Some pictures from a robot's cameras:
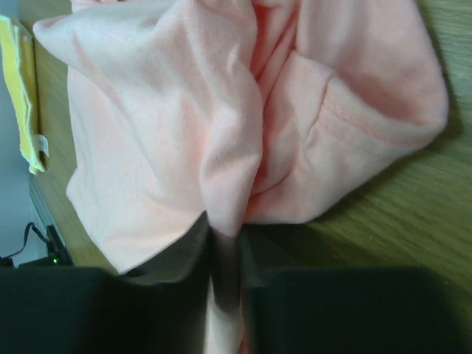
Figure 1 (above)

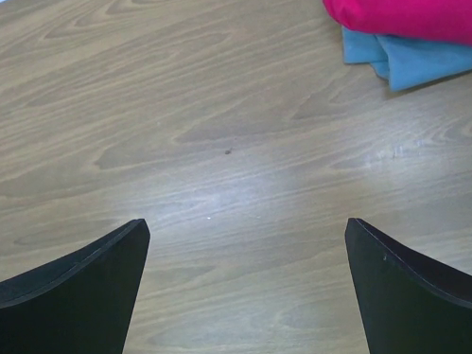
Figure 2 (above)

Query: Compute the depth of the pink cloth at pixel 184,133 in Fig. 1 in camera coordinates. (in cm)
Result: 12.6 cm
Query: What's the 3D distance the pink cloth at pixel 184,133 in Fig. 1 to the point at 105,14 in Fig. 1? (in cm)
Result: 7.7 cm
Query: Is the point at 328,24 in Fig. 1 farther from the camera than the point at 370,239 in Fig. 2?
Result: No
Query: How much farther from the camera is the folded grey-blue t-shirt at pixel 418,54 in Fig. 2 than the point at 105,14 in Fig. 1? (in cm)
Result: 16.5 cm
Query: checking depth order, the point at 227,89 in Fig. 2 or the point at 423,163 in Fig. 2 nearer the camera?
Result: The point at 423,163 in Fig. 2
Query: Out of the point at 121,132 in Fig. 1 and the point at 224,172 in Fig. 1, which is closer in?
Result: The point at 224,172 in Fig. 1
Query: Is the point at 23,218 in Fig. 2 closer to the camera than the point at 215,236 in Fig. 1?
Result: No
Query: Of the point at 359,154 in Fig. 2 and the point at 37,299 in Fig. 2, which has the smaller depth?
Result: The point at 37,299 in Fig. 2
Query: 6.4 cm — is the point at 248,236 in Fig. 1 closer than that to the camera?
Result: No
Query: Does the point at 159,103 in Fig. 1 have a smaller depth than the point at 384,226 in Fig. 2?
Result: Yes
